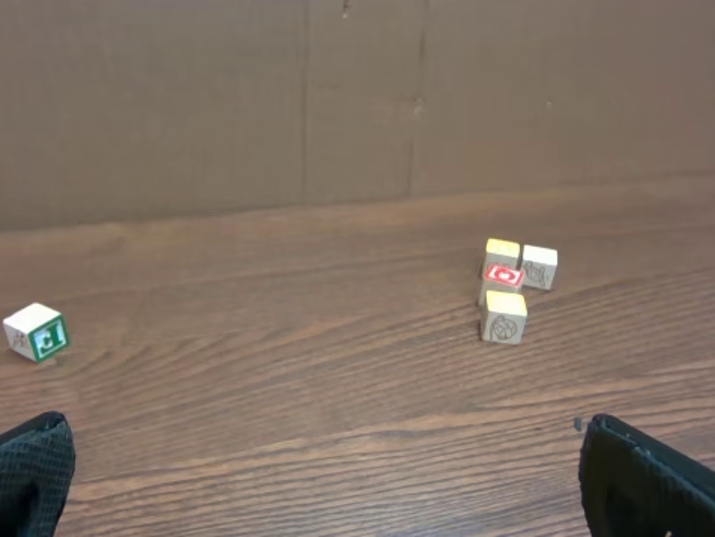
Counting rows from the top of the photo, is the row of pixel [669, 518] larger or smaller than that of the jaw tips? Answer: larger
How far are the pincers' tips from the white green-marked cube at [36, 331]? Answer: 13.0 inches
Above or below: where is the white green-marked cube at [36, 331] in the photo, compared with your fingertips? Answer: above
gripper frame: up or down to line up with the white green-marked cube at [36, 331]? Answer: down
